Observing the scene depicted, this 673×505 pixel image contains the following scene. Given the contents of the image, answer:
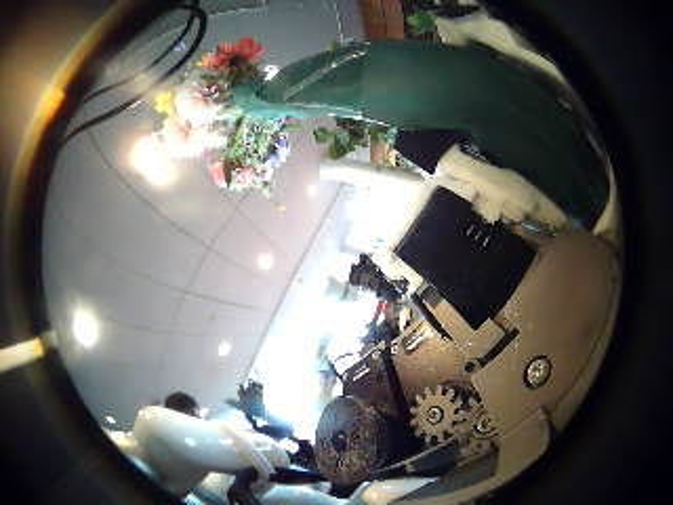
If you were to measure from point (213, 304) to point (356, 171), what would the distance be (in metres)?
3.367

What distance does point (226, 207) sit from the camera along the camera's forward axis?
5.554ft

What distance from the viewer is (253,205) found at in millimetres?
2067

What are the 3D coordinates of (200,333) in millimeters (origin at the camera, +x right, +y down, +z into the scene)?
(-1928, 1244, 1725)

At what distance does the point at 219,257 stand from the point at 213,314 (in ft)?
2.979

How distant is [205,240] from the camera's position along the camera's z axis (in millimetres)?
1554

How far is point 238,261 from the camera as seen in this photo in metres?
2.135

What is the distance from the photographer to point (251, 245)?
2.268 m

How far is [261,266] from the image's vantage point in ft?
8.610

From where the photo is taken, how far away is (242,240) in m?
2.099

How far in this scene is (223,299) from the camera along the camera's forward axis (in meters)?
2.051

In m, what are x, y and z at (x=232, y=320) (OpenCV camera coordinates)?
(-1.708, 1.235, 2.308)

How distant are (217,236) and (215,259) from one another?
31.1 centimetres

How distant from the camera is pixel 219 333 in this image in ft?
6.807

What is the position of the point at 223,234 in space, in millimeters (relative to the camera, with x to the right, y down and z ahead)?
(-1372, -179, 1781)
